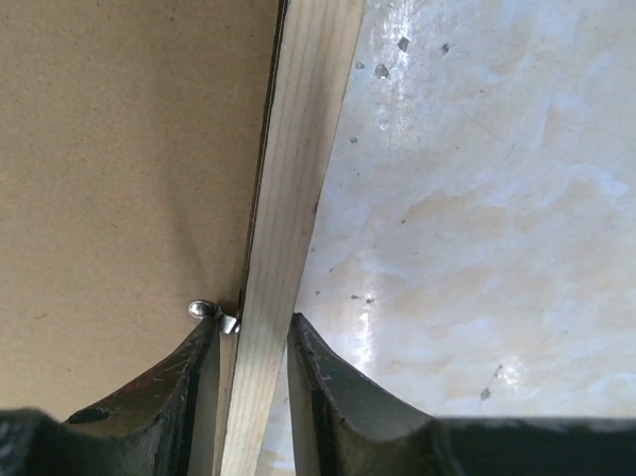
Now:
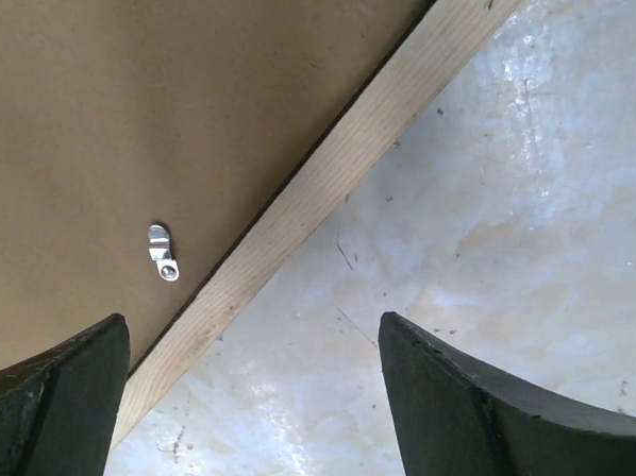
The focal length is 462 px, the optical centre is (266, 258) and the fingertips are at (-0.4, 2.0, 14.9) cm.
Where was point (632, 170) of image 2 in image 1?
[592, 168]
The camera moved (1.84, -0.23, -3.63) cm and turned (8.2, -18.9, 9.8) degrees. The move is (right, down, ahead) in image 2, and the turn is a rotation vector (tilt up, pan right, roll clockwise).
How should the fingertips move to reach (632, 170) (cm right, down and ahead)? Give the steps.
Same point in image 1: (592, 168)
Lens distortion: small
Without the rotation = (592, 168) rotated by (-8.2, 18.9, -9.8) degrees = (859, 127)
Shift in x = 859 - 632 = 227 px
Pixels from centre = 859 - 266 = 593 px
Depth = (focal length * move right - pixels from centre * move ahead) / shift = (462 * 1.84 - 593 * (-3.63)) / 227 = (850.08 - (-2152.59)) / 227 = 3002.67 / 227 = 13.2 cm
Right of the camera = (x - centre x) * depth / focal length = (632 - 266) * 13.2 / 462 = 10.5 cm
Down from the camera = (y - centre y) * depth / focal length = (170 - 258) * 13.2 / 462 = -2.5 cm
Offset = (right, down, depth) - fingertips = (10.5, -2.5, 13.2) - (-0.4, 2.0, 14.9) = (10.9, -4.5, -1.7) cm
Between the fingers? no
